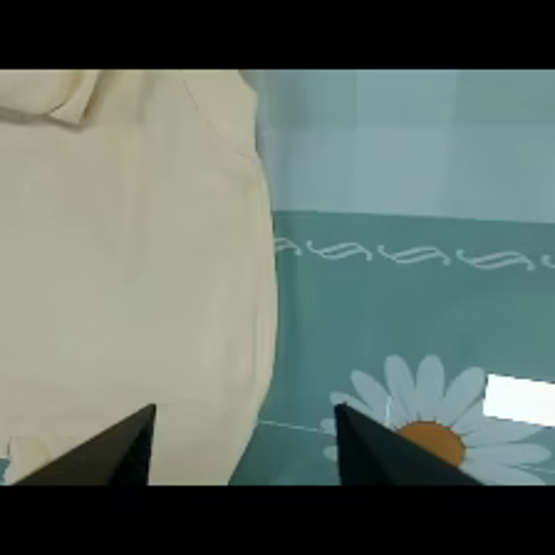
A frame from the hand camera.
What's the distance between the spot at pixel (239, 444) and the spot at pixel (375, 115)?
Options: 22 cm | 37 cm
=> 22 cm
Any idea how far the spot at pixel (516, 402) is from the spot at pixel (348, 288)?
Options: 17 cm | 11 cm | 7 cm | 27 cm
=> 11 cm
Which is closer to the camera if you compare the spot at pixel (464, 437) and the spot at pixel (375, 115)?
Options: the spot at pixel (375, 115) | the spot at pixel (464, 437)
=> the spot at pixel (375, 115)
